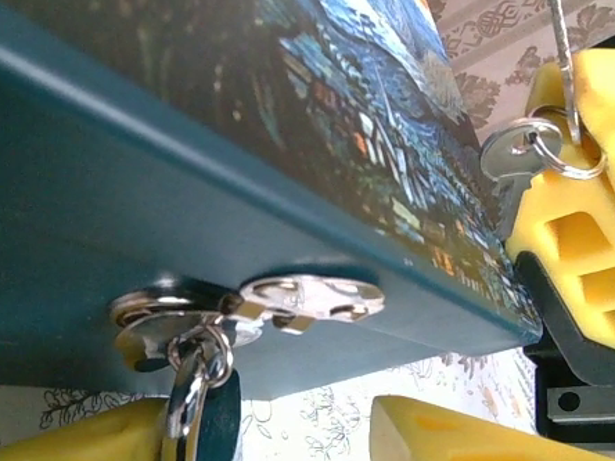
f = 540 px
Prompt: How far from the camera would you say the point near (x=184, y=422) is, in cm? Reply in plain English.
Response: The point near (x=184, y=422) has a depth from the camera of 7.1 centimetres.

Prompt: Please compare pixel (x=291, y=305) and pixel (x=247, y=450) and say which is nearer to the camera. Reply in plain English.
Response: Between pixel (x=291, y=305) and pixel (x=247, y=450), the one that comes first in depth is pixel (x=291, y=305).

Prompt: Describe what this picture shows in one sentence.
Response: A close view of a dark teal box with a painting-like print on top and shiny metal fittings on its side, with yellow gripper parts and a key on a ring nearby.

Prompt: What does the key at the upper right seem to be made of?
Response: It seems to be made of silver-coloured metal.

Prompt: In three-dimensional space, how far apart are pixel (x=291, y=305) and the point near (x=184, y=422), in cm? Reply in plain English.
Response: Pixel (x=291, y=305) and the point near (x=184, y=422) are 2.2 centimetres apart.

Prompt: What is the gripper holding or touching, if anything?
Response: A key on a ring seems to hang by one finger; a firm grip isn't clear.

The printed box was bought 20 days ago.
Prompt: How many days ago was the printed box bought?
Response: The printed box was bought 20 days ago.

